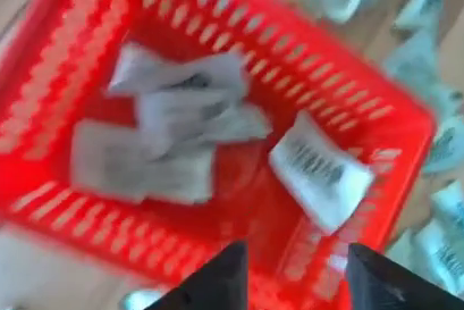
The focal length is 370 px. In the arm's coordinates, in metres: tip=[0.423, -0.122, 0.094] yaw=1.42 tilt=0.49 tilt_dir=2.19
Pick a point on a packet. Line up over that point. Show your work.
Packet: pixel (326, 178)
Where the gripper would land: (230, 233)
Offset right in the picture: about 0.047 m
Offset up in the picture: about 0.028 m
Picture right, in the arm's axes = (cos(yaw), sin(yaw)) = (cos(1.42), sin(1.42)) = (0.150, 0.989)
Picture up, in the arm's axes = (-sin(yaw), cos(yaw)) = (-0.989, 0.150)
Move = offset right * picture right + offset up * picture up = 0.047 * (0.150, 0.989) + 0.028 * (-0.989, 0.150) = (-0.021, 0.051) m
New position = tip + move = (0.423, -0.122) + (-0.021, 0.051) = (0.402, -0.071) m
Length of the move = sqrt((-0.021)^2 + 0.051^2) = 0.055 m
Lined up before the move (within 0.02 m)? 0.055 >= 0.02, so no
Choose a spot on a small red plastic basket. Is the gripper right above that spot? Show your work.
Small red plastic basket: pixel (6, 177)
Where the gripper would land: (230, 233)
Offset right in the picture: about -0.090 m
Offset up in the picture: about 0.028 m
Picture right, in the arm's axes = (cos(yaw), sin(yaw)) = (cos(1.42), sin(1.42)) = (0.150, 0.989)
Picture up, in the arm's axes = (-sin(yaw), cos(yaw)) = (-0.989, 0.150)
Move = offset right * picture right + offset up * picture up = -0.090 * (0.150, 0.989) + 0.028 * (-0.989, 0.150) = (-0.041, -0.085) m
New position = tip + move = (0.423, -0.122) + (-0.041, -0.085) = (0.382, -0.207) m
Length of the move = sqrt((-0.041)^2 + (-0.085)^2) = 0.094 m
Lined up (within 0.02 m)? 0.094 >= 0.02, so no
